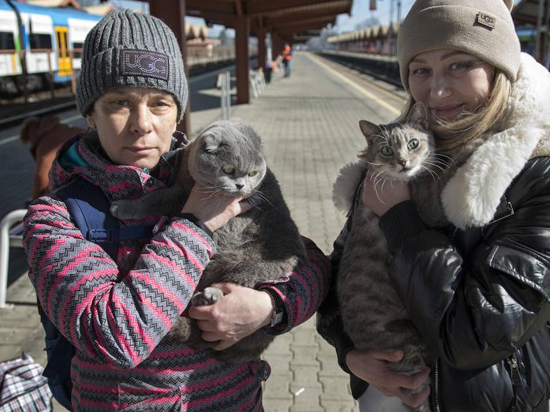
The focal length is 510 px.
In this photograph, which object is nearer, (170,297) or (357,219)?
(170,297)

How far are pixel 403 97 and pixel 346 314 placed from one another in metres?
21.2

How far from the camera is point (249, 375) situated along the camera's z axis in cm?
185

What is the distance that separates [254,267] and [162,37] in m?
0.85

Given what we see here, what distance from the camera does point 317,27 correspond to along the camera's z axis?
44765 mm

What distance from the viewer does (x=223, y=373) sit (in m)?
1.74

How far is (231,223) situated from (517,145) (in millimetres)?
1001

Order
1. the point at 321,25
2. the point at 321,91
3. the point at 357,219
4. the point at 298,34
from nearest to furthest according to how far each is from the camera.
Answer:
the point at 357,219 → the point at 321,91 → the point at 321,25 → the point at 298,34

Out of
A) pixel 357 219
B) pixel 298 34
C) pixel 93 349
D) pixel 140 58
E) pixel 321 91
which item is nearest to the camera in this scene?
pixel 93 349

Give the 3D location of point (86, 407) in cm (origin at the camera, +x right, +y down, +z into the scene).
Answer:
(-63, 68, 169)

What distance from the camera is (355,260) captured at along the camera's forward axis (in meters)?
1.91

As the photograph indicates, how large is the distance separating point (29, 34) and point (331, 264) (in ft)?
82.8

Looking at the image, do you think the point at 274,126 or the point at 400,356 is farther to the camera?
the point at 274,126

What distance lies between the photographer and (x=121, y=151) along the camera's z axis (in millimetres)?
1719

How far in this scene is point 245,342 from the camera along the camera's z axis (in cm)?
174

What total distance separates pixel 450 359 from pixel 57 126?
5699mm

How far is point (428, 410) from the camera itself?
175 centimetres

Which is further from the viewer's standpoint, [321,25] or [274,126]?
[321,25]

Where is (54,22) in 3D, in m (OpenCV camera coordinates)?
(-10.74, -8.97, 25.35)

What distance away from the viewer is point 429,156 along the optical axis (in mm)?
1895

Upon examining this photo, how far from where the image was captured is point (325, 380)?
13.4 feet

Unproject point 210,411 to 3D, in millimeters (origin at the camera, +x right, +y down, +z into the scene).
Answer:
(-218, 699, 1711)

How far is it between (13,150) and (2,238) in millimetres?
9162
